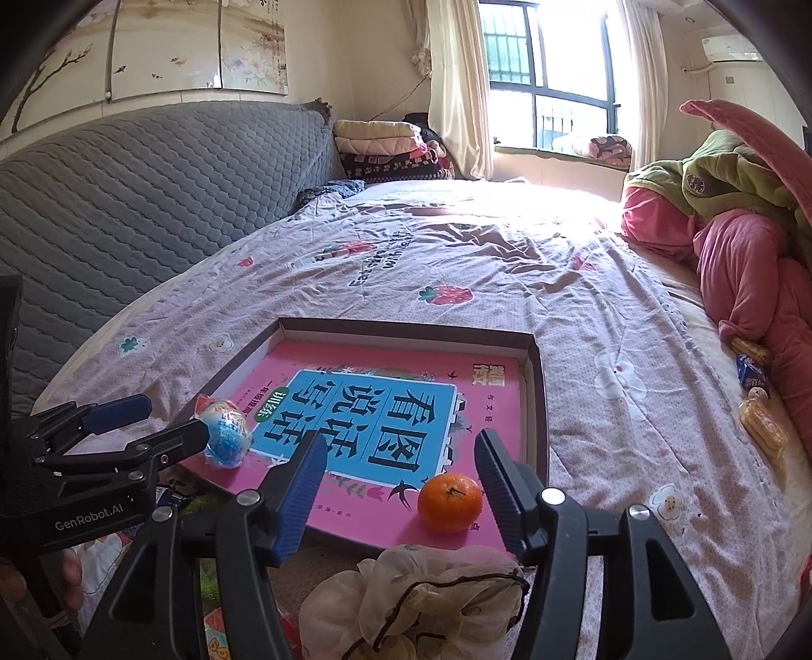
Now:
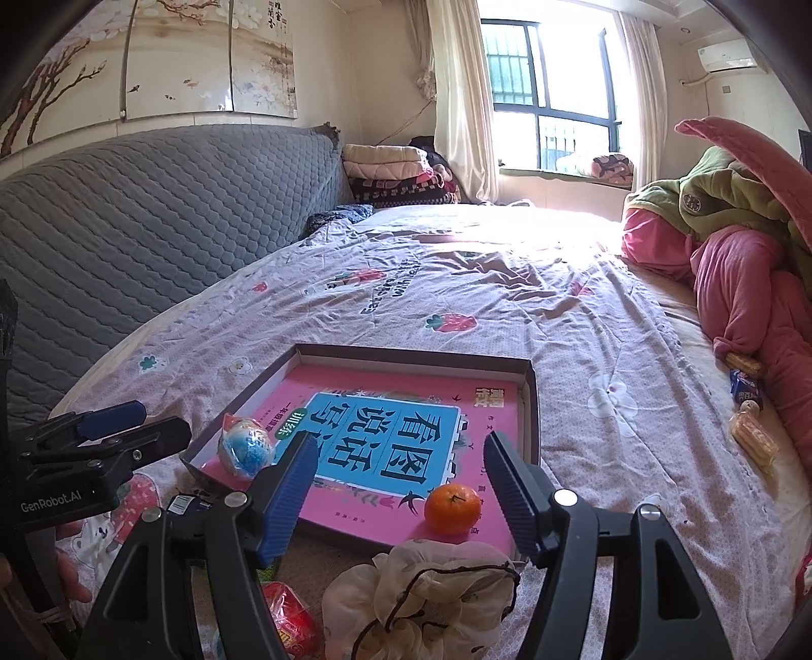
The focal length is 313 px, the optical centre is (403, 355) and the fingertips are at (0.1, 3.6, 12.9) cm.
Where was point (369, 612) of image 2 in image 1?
[353, 629]
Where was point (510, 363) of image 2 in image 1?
[511, 337]
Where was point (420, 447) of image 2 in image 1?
[412, 429]
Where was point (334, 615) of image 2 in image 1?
[313, 632]
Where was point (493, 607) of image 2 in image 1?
[497, 620]
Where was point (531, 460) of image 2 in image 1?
[537, 444]
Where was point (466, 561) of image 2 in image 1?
[467, 569]
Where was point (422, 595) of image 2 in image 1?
[416, 608]
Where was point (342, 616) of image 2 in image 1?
[322, 634]
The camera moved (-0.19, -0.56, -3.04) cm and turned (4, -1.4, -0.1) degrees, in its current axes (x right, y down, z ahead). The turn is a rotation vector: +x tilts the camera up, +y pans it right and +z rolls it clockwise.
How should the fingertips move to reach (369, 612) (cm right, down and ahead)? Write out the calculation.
Match in image 1: (353, 629)
Lens distortion: too large to triangulate
Depth by eye ≈ 11.5 cm
Right of the camera ≈ -1.7 cm
Down from the camera ≈ 12.7 cm
From the fingertips = (right, down, depth) - fingertips = (-1.7, 12.7, 11.5) - (0.1, 3.6, 12.9) = (-1.8, 9.1, -1.4) cm
Would closing now pinch that exact spot? no
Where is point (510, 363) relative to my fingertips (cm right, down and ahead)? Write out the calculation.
Match in image 1: (511, 337)
Lens distortion: small
Without the rotation = (511, 337) rotated by (-4, 1.4, 0.1) degrees = (519, 359)
Disparity in x = 519 - 510 = 9 px, too small to triangulate
Depth by eye ≈ 32.7 cm
Right of the camera ≈ 11.7 cm
Down from the camera ≈ 0.8 cm
From the fingertips = (right, down, depth) - fingertips = (11.7, 0.8, 32.7) - (0.1, 3.6, 12.9) = (11.6, -2.8, 19.8) cm
Would closing now pinch that exact spot? no
